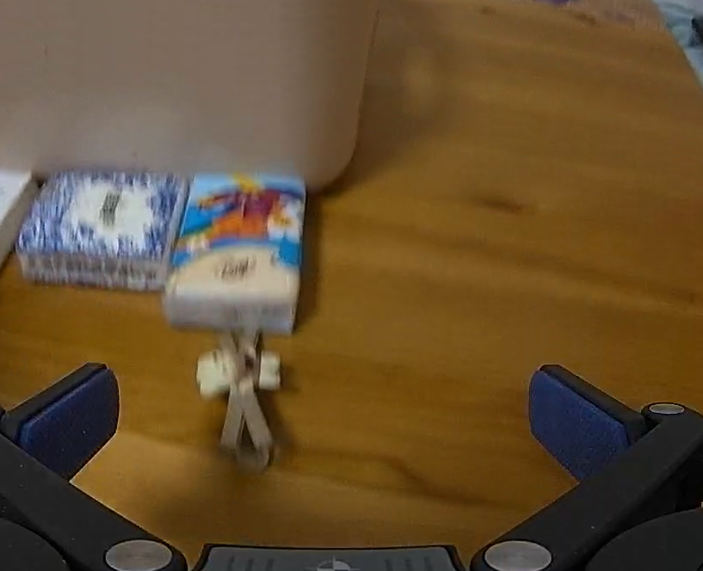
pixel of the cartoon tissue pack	(238, 250)
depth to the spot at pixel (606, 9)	0.500 m.
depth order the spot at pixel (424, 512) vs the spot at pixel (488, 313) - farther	The spot at pixel (488, 313).
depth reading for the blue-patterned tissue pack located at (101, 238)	0.240 m.
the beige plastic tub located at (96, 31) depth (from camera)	0.214 m.
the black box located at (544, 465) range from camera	No black box in view.
